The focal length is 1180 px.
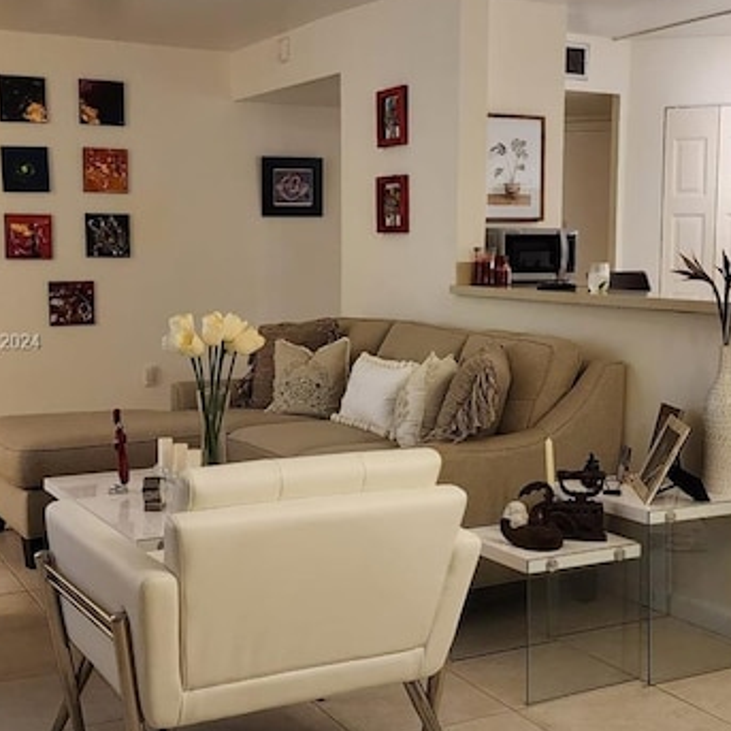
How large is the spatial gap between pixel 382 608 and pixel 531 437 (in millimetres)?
1596

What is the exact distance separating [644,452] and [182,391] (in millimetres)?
2584

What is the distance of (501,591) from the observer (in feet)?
14.6

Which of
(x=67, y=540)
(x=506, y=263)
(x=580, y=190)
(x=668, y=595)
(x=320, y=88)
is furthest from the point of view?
(x=580, y=190)

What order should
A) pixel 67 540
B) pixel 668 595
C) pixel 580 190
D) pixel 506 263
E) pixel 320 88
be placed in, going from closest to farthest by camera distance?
1. pixel 67 540
2. pixel 668 595
3. pixel 506 263
4. pixel 320 88
5. pixel 580 190

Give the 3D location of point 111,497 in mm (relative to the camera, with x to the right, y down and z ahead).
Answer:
(-844, 441, 4027)

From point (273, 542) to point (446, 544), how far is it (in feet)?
1.42

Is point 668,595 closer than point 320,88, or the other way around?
point 668,595

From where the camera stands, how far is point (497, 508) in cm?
399

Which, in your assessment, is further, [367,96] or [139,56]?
[139,56]

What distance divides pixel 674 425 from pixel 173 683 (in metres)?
1.89

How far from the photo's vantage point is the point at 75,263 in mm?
7286

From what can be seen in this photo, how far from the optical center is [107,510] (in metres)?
3.82

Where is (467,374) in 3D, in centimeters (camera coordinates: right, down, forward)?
(38, 3, 431)

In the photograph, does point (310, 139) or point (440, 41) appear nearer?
point (440, 41)

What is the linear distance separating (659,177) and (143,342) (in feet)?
11.1

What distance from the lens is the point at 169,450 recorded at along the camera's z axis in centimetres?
383

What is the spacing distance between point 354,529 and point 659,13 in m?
4.56

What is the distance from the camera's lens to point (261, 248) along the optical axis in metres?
7.81

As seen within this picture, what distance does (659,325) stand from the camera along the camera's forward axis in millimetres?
4174

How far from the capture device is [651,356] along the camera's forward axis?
4.22 meters

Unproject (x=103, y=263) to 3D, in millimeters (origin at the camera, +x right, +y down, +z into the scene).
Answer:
(-1600, -629, 7357)

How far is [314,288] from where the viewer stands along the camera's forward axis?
8031mm
